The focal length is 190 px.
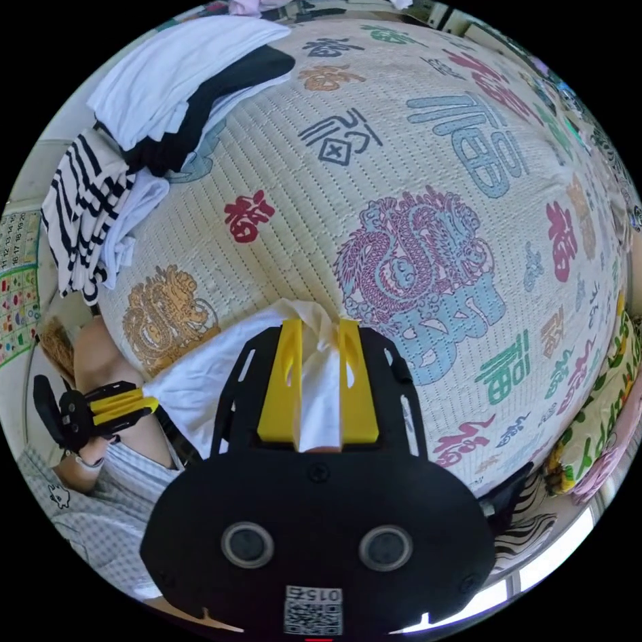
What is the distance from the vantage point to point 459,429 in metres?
0.204

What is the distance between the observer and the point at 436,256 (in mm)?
157

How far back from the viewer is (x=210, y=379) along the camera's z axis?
0.207 m

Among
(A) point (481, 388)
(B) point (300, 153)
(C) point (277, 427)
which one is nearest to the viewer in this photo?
(C) point (277, 427)

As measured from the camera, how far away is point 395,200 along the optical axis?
0.148m

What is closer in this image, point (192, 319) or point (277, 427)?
point (277, 427)

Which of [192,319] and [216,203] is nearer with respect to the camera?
[216,203]

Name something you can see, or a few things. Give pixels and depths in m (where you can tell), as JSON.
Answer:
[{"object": "shirt", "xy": [199, 382], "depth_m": 0.211}, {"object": "open quilt", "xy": [415, 151]}]

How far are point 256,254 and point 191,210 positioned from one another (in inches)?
3.95

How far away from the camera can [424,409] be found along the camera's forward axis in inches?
7.77

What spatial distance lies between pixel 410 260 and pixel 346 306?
74mm

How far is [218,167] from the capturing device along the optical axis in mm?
149

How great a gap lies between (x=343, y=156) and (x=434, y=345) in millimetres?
207

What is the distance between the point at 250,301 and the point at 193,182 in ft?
0.513

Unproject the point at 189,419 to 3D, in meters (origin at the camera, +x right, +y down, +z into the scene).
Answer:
(-0.204, 0.151, 0.231)

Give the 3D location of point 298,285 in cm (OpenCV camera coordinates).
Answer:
(-2.0, -3.3, 17.5)

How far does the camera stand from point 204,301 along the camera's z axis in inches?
7.38

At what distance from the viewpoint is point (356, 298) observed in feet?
0.569
